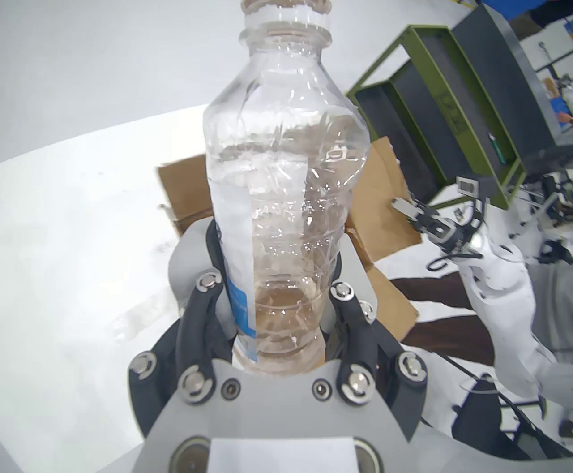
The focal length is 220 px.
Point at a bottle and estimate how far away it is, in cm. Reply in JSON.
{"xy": [287, 143], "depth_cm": 6.6}
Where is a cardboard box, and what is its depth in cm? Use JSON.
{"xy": [378, 230], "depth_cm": 43.7}
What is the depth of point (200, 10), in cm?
128.9
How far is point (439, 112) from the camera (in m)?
1.049
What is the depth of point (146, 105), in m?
1.058
